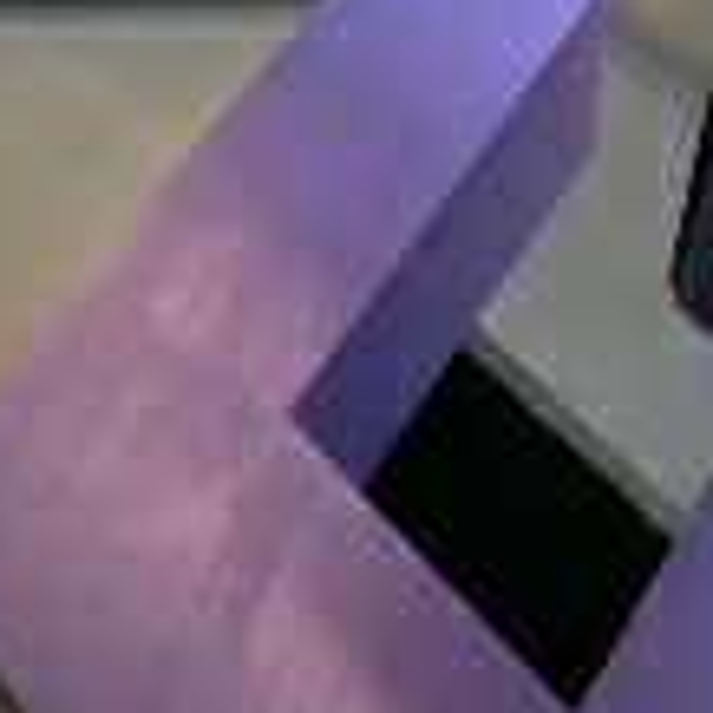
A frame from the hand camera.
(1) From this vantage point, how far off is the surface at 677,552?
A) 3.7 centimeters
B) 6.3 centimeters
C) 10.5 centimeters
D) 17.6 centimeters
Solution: C) 10.5 centimeters
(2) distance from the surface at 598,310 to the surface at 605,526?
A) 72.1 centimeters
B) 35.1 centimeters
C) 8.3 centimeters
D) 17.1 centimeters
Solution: D) 17.1 centimeters
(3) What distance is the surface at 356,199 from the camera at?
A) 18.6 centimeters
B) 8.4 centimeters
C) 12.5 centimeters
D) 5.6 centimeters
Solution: C) 12.5 centimeters
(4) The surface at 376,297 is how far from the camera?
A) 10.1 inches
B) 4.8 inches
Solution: B) 4.8 inches
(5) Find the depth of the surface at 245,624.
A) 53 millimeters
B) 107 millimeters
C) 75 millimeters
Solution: B) 107 millimeters
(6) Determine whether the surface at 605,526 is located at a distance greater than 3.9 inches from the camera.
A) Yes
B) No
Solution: A) Yes
